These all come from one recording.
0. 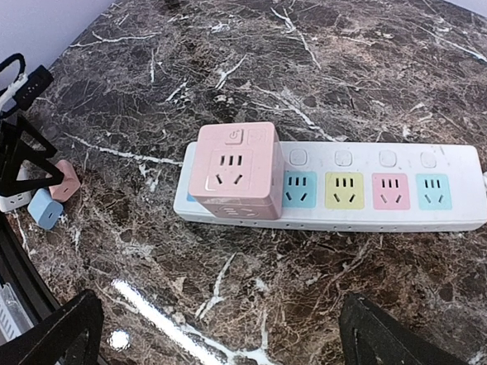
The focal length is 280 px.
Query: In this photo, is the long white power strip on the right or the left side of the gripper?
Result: right
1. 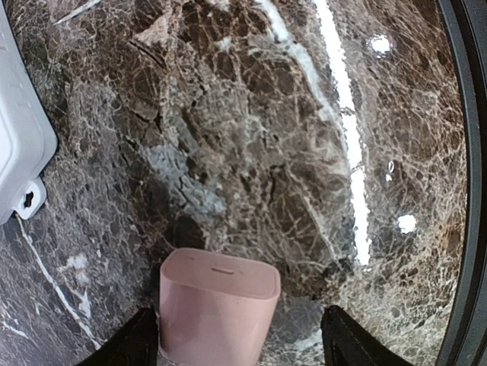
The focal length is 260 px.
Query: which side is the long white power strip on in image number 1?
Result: left
